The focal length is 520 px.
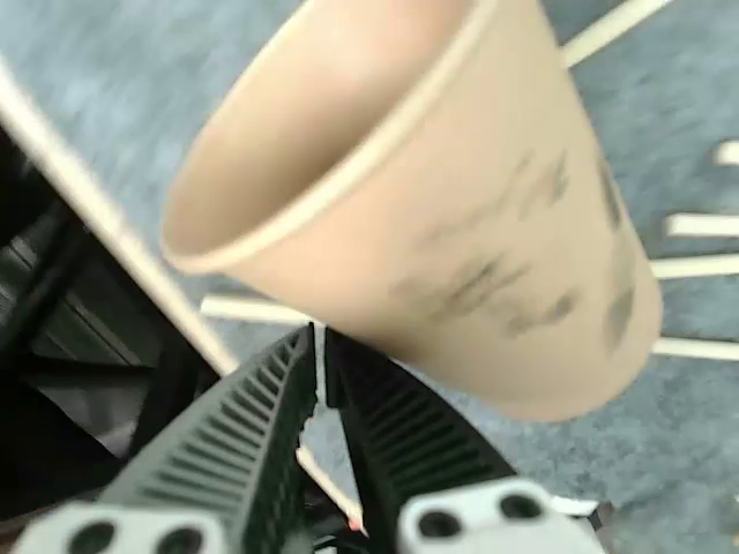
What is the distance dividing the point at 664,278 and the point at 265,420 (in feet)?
0.422

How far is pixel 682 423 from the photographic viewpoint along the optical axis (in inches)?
8.01

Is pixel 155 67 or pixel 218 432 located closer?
pixel 218 432

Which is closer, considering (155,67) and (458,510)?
(458,510)

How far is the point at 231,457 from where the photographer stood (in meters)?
0.088

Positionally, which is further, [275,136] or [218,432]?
[275,136]

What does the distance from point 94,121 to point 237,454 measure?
0.349ft

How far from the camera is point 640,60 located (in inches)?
5.00

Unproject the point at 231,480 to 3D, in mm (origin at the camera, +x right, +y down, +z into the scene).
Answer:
(-20, 33, 84)

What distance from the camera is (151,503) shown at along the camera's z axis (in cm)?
7.7

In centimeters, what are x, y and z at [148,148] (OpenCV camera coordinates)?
(-6.0, -3.6, 15.0)

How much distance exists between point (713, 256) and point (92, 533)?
16.9 centimetres

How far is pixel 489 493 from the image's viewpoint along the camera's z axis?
7.6cm

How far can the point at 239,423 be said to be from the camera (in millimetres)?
94

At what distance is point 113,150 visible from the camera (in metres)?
0.151

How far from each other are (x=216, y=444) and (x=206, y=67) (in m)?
0.097

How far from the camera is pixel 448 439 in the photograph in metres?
0.091
